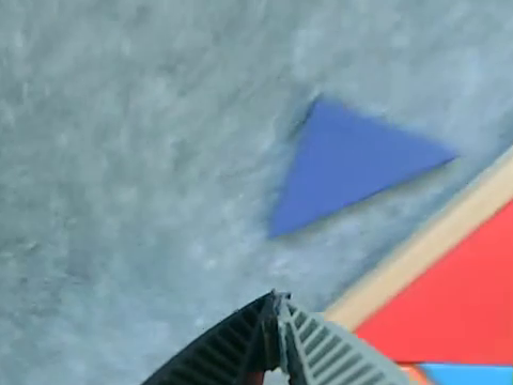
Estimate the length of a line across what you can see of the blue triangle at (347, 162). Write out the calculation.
Physical size ≈ 3.6 cm
Endpoints: (319, 97), (364, 199)
Apparent size = √((364 - 319)² + (199 - 97)²) = 111 px
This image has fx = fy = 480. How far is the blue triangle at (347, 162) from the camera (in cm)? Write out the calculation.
Depth = focal length · physical size / apparent size = 480 · 3.6 / 111 = 15.6 cm
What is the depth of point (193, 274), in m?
0.174
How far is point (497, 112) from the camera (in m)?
0.149
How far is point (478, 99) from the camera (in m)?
0.148
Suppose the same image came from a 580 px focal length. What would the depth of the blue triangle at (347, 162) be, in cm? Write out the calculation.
Depth = focal length · physical size / apparent size = 580 · 3.6 / 111 = 18.8 cm
